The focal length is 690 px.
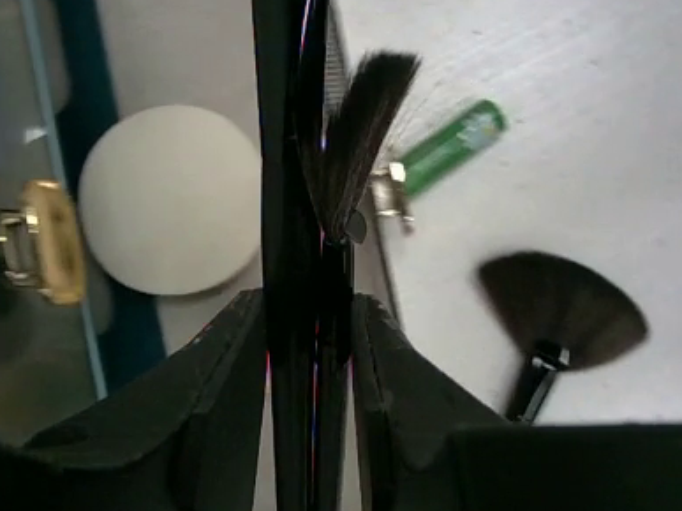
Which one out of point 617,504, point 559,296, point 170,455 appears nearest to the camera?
point 617,504

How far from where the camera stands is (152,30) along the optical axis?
1.086 ft

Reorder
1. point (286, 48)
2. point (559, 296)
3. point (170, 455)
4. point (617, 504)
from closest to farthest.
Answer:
point (617, 504) < point (170, 455) < point (286, 48) < point (559, 296)

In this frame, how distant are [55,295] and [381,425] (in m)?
0.15

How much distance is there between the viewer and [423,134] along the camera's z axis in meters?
0.32

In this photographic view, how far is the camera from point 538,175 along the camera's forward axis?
0.32 m

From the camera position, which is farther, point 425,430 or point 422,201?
point 422,201

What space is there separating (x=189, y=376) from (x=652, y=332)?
10.88 inches

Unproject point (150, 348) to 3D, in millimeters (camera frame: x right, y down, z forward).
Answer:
(-90, 43, 327)

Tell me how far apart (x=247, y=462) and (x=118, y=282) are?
0.23m

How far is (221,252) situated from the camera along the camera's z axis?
0.31 m

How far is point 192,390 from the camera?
3.60 inches

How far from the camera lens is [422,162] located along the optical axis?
316mm

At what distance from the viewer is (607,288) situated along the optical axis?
0.32 meters

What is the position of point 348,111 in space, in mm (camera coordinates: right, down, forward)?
(1, -26, 126)

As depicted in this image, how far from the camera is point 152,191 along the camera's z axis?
12.17 inches

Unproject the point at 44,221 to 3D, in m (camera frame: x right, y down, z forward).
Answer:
(-0.087, -0.010, 0.203)

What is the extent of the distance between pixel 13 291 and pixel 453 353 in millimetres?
195

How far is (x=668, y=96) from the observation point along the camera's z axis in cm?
31.8

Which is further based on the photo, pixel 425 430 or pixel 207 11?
pixel 207 11

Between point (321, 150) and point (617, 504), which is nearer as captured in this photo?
point (617, 504)

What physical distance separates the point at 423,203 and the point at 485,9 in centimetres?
9.7

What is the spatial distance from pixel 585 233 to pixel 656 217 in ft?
0.11
